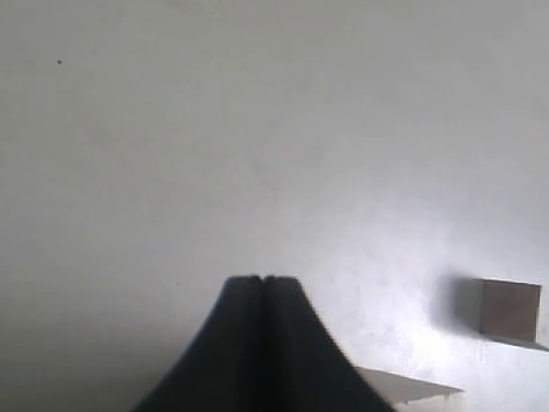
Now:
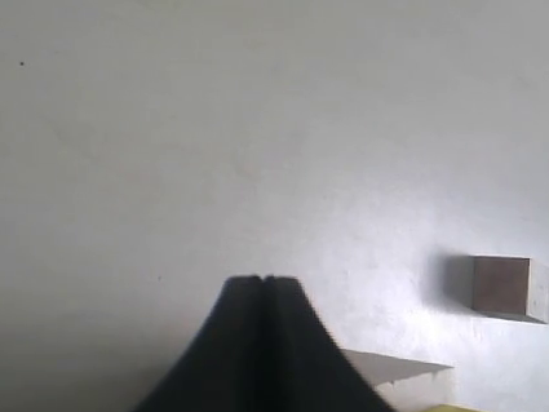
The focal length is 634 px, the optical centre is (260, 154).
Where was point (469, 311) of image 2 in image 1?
[476, 335]
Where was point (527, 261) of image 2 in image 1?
[538, 288]
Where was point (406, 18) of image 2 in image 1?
[430, 38]
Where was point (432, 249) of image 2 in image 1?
[443, 270]
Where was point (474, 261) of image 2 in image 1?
[484, 285]
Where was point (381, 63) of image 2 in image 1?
[404, 81]
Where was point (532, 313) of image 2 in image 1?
[541, 340]
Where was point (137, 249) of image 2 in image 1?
[156, 252]
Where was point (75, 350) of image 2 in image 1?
[90, 349]
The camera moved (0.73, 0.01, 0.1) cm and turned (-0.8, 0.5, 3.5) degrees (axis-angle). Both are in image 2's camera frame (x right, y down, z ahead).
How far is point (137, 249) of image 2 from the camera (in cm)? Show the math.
Match in image 1: (156, 252)
Lens distortion: small
With the camera's turn undone = (156, 252) rotated by (0.8, -0.5, -3.5) degrees = (156, 249)
Shift in x = 156 - 137 = 19 px
Pixels from centre = 156 - 260 = -104 px
Depth = (focal length * move right - pixels from centre * move ahead) / shift = (634 * 0.73 - (-104) * 0.1) / 19 = (462.82 - (-10.4)) / 19 = 473.22 / 19 = 24.9 cm
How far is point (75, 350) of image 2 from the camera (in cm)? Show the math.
Match in image 1: (90, 349)
Lens distortion: small
With the camera's turn undone = (90, 349) rotated by (0.8, -0.5, -3.5) degrees = (97, 350)
Shift in x = 97 - 75 = 22 px
Pixels from centre = 97 - 260 = -163 px
Depth = (focal length * move right - pixels from centre * move ahead) / shift = (634 * 0.73 - (-163) * 0.1) / 22 = (462.82 - (-16.3)) / 22 = 479.12 / 22 = 21.8 cm
